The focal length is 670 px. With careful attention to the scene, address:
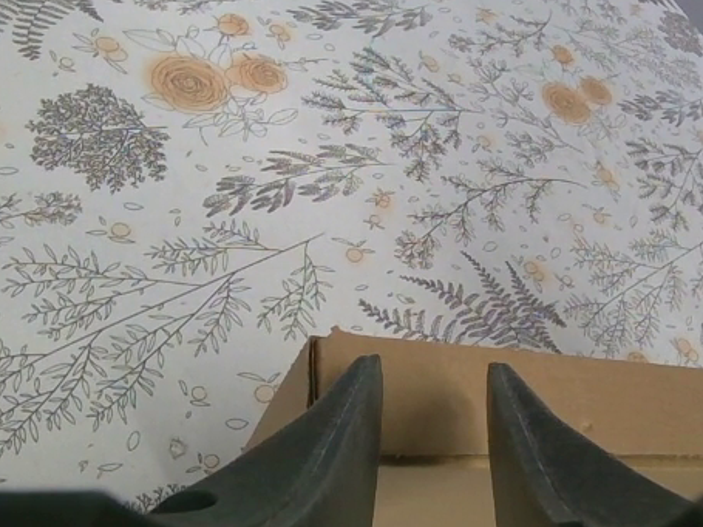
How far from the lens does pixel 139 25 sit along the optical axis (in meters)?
0.378

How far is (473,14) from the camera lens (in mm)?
491

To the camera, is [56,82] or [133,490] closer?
[133,490]

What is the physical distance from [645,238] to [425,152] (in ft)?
0.521

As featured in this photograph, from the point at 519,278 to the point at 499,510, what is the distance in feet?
0.855

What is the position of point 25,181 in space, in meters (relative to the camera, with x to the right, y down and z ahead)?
(-0.138, -0.035, 0.307)

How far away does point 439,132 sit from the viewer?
41.0 cm

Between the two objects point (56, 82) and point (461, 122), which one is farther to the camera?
point (461, 122)

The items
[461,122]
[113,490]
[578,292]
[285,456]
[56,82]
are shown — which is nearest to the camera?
[285,456]

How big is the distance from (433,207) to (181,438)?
18.4cm

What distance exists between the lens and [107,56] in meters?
0.359

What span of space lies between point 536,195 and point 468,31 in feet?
0.478

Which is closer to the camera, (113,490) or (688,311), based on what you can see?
(113,490)

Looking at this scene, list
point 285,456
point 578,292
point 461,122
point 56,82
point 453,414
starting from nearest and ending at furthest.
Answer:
point 285,456 < point 453,414 < point 56,82 < point 578,292 < point 461,122

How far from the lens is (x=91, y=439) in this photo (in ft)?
0.846

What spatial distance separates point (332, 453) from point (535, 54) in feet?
1.506

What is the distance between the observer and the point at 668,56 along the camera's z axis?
0.561 metres

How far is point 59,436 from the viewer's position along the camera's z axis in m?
0.256

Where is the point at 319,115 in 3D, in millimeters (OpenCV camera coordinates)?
(-17, -83, 385)

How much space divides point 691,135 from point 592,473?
1.664 feet

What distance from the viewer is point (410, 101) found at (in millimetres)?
415

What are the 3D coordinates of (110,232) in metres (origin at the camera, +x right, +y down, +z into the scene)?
(-0.103, -0.013, 0.306)

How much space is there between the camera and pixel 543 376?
16.7cm
